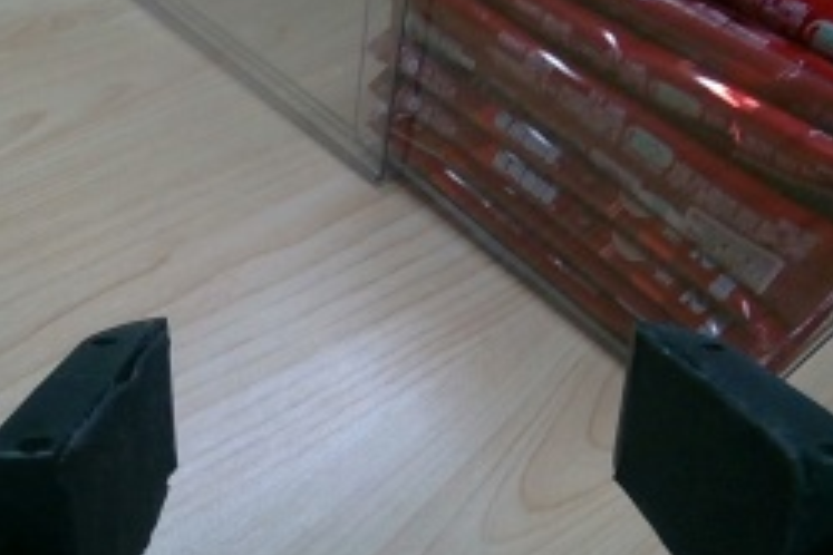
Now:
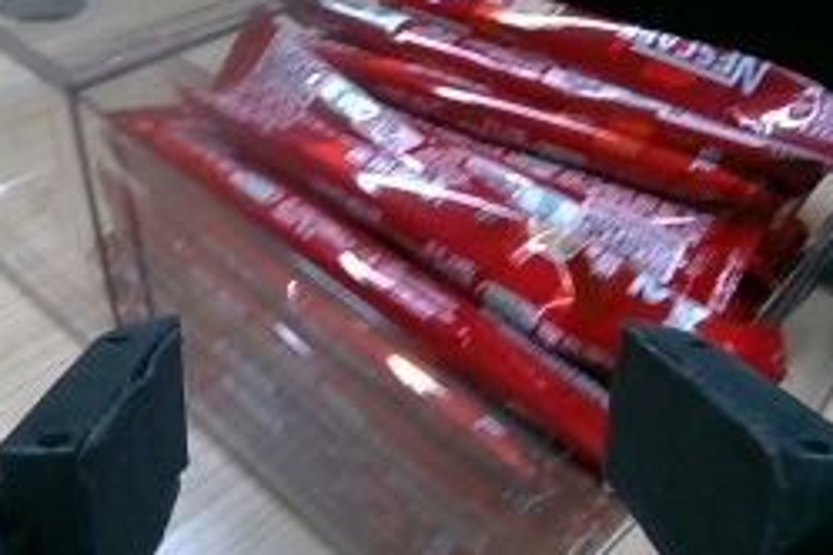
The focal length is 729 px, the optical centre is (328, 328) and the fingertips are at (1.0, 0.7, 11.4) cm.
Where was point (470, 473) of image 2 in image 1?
[781, 196]
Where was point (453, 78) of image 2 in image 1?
out of view
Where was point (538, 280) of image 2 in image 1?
out of view
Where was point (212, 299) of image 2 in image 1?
[515, 64]
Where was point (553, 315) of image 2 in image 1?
out of view
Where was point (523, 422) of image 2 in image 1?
out of view
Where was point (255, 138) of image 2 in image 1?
out of view
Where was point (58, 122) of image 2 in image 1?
out of view
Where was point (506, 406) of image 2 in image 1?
out of view
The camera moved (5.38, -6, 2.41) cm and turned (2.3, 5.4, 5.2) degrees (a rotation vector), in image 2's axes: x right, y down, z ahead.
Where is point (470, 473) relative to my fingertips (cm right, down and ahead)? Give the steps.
Match in image 1: (781, 196)
Lens distortion: small
Without the rotation = (781, 196) rotated by (-2.3, -5.4, -5.2) degrees = (677, 197)
Disparity in y = 197 - 473 = -276 px
Pixels from centre = 197 - 328 = -131 px
Depth = (focal length × move down - pixels from centre × move ahead) / disparity = (729 × (-6) - (-131) × 2.41) / (-276) = (-4374 - (-315.71)) / (-276) = -4058.29 / (-276) = 14.7 cm
Right of the camera = (x - centre x) × depth / focal length = (470 - 328) × 14.7 / 729 = 2.9 cm
Down from the camera = (y - centre y) × depth / focal length = (473 - 328) × 14.7 / 729 = 2.9 cm
From the fingertips = (right, down, depth) - fingertips = (2.9, 2.9, 14.7) - (1.0, 0.7, 11.4) = (1.9, 2.2, 3.3) cm
Would the fingertips close on that exact spot? no
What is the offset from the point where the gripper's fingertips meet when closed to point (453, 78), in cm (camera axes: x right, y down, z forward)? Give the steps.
Match in image 1: out of view, so can't triangulate
Estimated depth ≈ 19.0 cm
Right of the camera = (x - centre x) × depth / focal length = (453 - 328) × 19.0 / 729 = 3.3 cm
Down from the camera = (y - centre y) × depth / focal length = (78 - 328) × 19.0 / 729 = -6.5 cm
From the fingertips = (right, down, depth) - fingertips = (3.3, -6.5, 19.0) - (1.0, 0.7, 11.4) = (2.3, -7.2, 7.6) cm
Would the fingertips close on that exact spot? no
